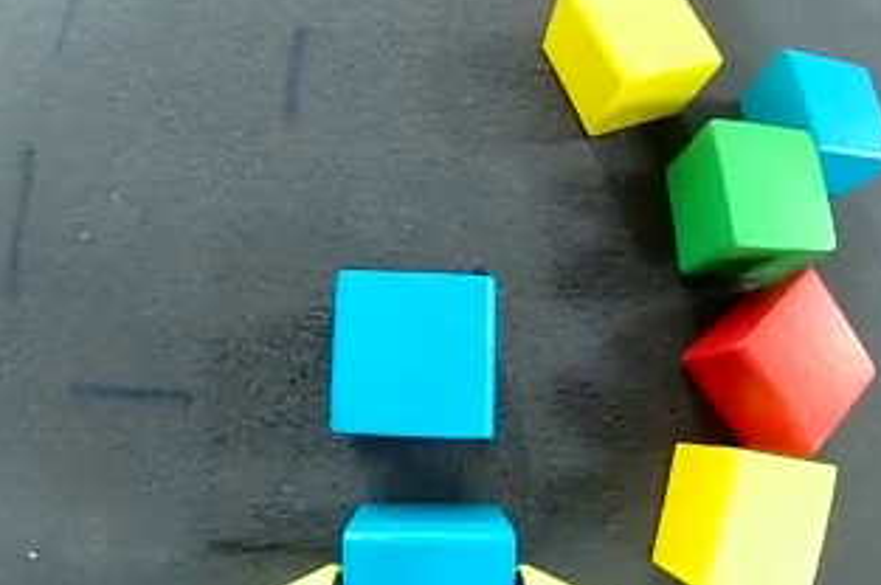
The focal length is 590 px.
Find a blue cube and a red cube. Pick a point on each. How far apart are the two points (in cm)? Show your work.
Blue cube: pixel (415, 336), depth: about 10.9 cm
Red cube: pixel (783, 367), depth: about 10.8 cm
Gap in the image plane: about 7.7 cm
Depth gap = 10.9 - 10.8 = 0.1 cm
Straight-line distance = sqrt(gap in the image plane^2 + depth gap^2) = sqrt(7.7^2 + 0.1^2) = 7.7 cm
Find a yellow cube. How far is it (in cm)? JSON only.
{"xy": [747, 513], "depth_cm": 10.5}
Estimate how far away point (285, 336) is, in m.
0.139
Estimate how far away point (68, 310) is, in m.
0.139
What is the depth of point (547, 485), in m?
0.135
